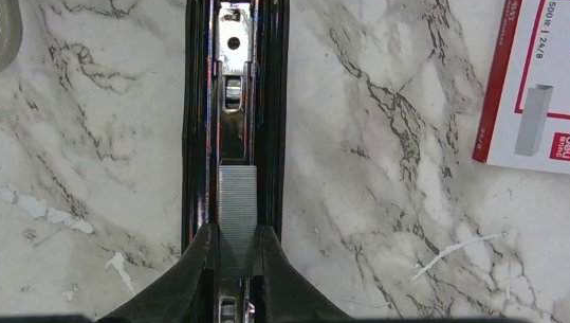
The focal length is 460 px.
Question: Give me the range from the camera to the surface at (x=46, y=207).
Answer: I'd say 18 centimetres.

Question: What's the range from the camera to the surface at (x=499, y=266)?
Answer: 20 centimetres, roughly.

Question: What's the depth of the surface at (x=440, y=104) in this frame?
Answer: 18 centimetres, roughly.

Question: What's the distance from my viewpoint to the surface at (x=328, y=212)?
Answer: About 19 centimetres from the camera.

Question: If I drew a straight line from the surface at (x=328, y=212) to the surface at (x=25, y=47), how long would it be?
Answer: Around 14 centimetres, point to point.

Question: Calculate the distance from the surface at (x=499, y=266) to the surface at (x=184, y=217).
Answer: My estimate is 13 centimetres.

Question: How far is the surface at (x=440, y=104) from the surface at (x=46, y=207)?
Answer: 16 centimetres

Question: what is distance of the surface at (x=172, y=157) to the camera
Answer: Looks like 18 centimetres.

